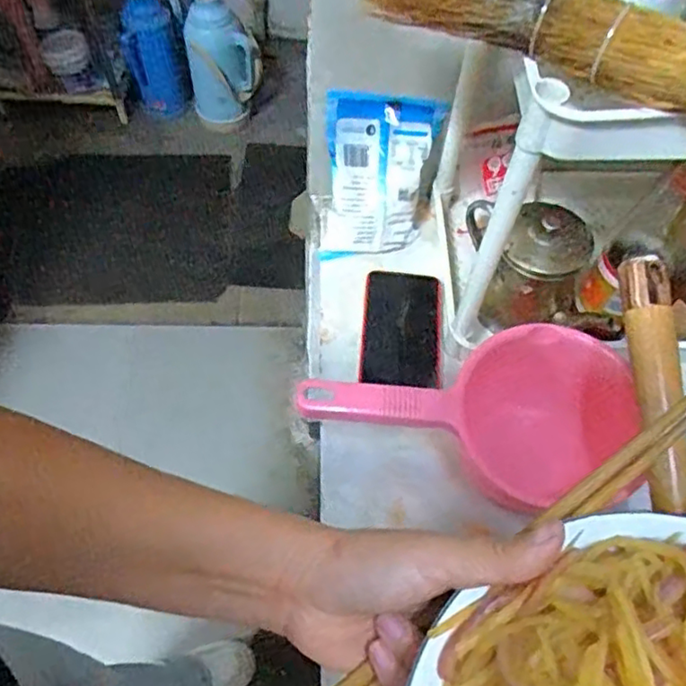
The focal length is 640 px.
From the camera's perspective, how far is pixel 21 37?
161.6cm

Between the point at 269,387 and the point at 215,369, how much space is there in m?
0.13

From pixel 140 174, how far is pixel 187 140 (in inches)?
6.59

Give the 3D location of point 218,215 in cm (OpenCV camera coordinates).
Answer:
(-35.1, -35.8, 180.5)

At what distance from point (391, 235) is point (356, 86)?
15.1 centimetres

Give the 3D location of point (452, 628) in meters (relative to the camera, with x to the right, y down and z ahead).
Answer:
(0.043, 0.111, 0.249)

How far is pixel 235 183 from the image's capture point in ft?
5.98

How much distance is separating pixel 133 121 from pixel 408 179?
1.39m

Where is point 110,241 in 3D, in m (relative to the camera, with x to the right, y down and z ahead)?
(-0.683, -0.300, 1.883)

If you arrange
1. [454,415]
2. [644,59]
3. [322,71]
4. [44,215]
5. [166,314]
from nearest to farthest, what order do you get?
1. [644,59]
2. [454,415]
3. [322,71]
4. [166,314]
5. [44,215]

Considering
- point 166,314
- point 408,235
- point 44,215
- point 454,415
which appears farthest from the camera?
point 44,215

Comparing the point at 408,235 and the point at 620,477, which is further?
the point at 408,235

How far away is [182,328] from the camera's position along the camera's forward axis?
1454 mm

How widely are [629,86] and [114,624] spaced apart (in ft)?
3.56

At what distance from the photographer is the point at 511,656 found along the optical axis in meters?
0.23

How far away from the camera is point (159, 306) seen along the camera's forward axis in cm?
153.8

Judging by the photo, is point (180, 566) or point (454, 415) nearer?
point (180, 566)

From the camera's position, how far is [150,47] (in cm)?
160.6

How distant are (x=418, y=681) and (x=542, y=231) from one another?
0.41m

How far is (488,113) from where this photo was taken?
603 mm

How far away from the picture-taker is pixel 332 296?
0.65 metres

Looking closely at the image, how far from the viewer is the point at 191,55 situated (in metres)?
1.63
